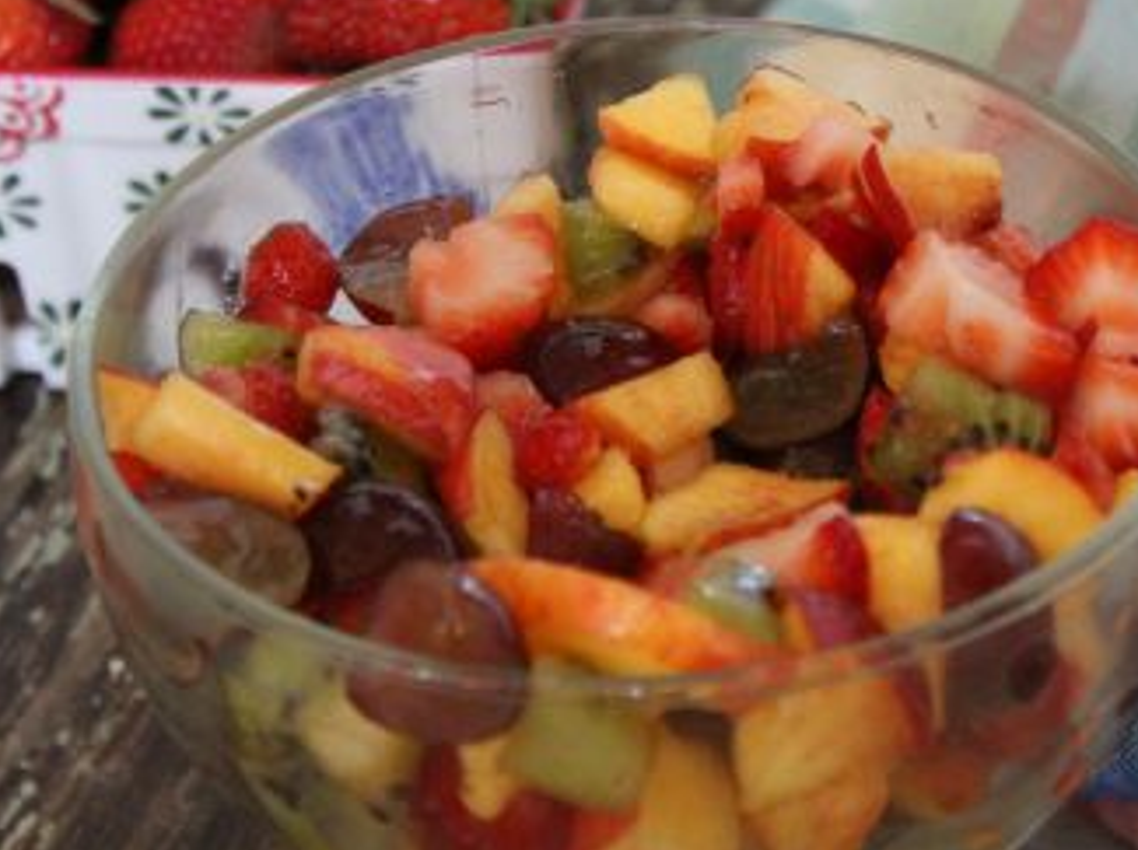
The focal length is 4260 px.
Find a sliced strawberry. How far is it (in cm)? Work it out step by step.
Location: (975, 316)
Opposite edges: (894, 267), (1069, 379)
Apparent span = √((1069 − 894)² + (379 − 267)²) = 208 px
Physical span ≈ 2.6 cm
Distance = focal length × physical span / apparent span = 4260 × 2.6 / 208 = 53.2 cm
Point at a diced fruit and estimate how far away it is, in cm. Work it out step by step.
Location: (611, 620)
Opposite edges: (474, 571), (765, 655)
Apparent span = √((765 − 474)² + (655 − 571)²) = 303 px
Physical span ≈ 3.5 cm
Distance = focal length × physical span / apparent span = 4260 × 3.5 / 303 = 49.2 cm
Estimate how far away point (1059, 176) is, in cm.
58.9
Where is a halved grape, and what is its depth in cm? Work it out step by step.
Location: (439, 634)
Opposite edges: (432, 564), (442, 743)
Apparent span = √((442 − 432)² + (743 − 564)²) = 179 px
Physical span ≈ 2.1 cm
Distance = focal length × physical span / apparent span = 4260 × 2.1 / 179 = 50.0 cm
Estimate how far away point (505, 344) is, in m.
0.553
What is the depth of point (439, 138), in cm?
60.0
